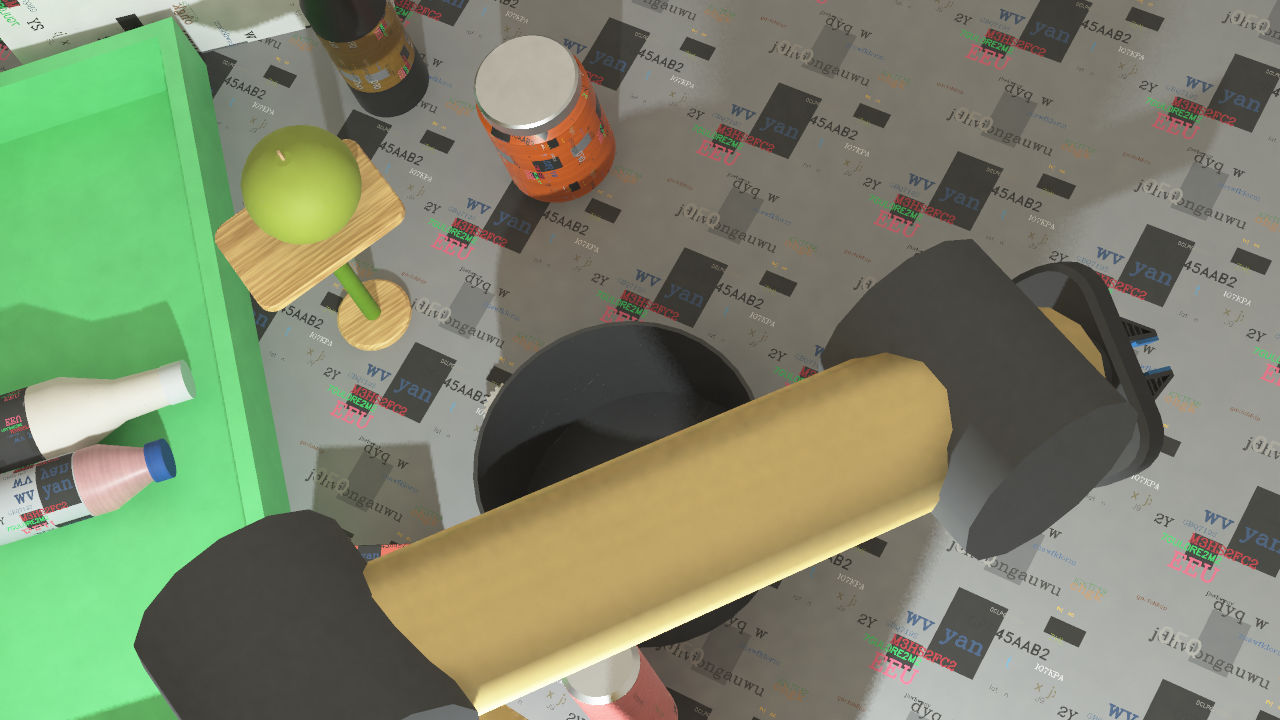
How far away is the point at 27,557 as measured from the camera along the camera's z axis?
1950mm

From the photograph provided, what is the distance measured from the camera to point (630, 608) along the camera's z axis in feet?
3.788

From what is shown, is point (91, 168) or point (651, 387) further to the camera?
point (91, 168)

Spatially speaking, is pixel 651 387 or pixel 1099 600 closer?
pixel 1099 600

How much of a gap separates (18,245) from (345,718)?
42.64 inches

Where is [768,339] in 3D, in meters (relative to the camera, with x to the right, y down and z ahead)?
(0.093, -0.015, 1.899)

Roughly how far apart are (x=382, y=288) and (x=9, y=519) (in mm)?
320

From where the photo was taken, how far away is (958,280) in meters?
1.242

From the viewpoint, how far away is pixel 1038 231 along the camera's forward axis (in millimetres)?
1889

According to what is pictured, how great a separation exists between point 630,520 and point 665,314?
2.544ft

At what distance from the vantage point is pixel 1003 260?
1886 mm

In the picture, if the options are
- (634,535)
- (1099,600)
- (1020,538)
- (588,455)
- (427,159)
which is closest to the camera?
(634,535)

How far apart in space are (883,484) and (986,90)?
2.614 ft

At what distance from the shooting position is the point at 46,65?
203.6 centimetres

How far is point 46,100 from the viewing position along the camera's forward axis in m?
2.066

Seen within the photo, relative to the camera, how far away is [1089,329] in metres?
1.362

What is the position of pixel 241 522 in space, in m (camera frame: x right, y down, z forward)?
(-0.291, 0.119, 1.925)

